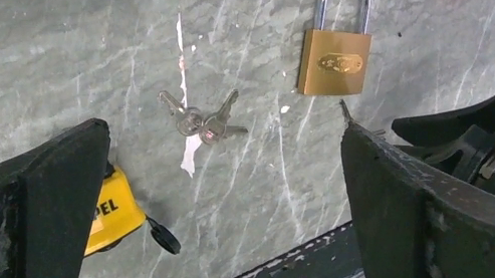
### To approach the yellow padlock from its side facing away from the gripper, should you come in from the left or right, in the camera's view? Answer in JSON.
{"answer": "right"}

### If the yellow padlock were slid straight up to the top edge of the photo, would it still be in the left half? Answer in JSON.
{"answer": "no"}

